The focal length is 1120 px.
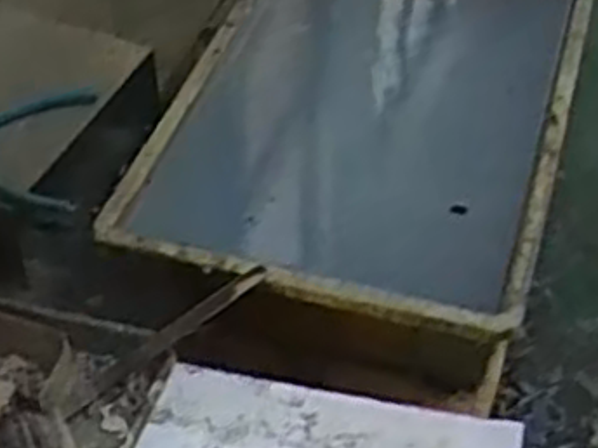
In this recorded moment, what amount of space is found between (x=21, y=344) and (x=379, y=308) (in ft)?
0.74

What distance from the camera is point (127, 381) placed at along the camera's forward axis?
0.73 meters

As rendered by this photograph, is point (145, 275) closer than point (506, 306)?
No

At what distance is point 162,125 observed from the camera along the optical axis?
2.826 feet

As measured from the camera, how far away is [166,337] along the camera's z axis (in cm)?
71.9

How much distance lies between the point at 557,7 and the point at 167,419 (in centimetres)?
49.8

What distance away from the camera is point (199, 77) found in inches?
35.40

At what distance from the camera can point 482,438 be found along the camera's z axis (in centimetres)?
70.1

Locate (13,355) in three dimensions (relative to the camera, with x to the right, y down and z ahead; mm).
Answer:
(-174, 80, 672)

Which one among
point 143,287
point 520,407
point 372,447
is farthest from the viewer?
point 520,407

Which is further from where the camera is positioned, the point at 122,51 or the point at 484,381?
the point at 122,51

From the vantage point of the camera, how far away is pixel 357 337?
0.80 m

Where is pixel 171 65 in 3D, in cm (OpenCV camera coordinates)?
(-11.9, -14.8, 104.3)

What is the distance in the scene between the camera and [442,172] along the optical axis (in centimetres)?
85.9

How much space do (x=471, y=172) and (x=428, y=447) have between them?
230mm

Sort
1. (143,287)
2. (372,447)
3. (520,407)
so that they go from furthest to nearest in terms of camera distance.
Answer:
(520,407)
(143,287)
(372,447)

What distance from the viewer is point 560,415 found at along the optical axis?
6.146 ft

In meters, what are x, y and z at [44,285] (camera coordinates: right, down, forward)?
(-0.195, 0.047, 0.847)

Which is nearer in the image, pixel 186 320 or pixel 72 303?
pixel 186 320

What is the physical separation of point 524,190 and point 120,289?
30.5cm

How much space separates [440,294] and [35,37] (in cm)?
41.0

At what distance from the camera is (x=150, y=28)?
3.567 ft

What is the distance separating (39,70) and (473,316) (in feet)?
1.36
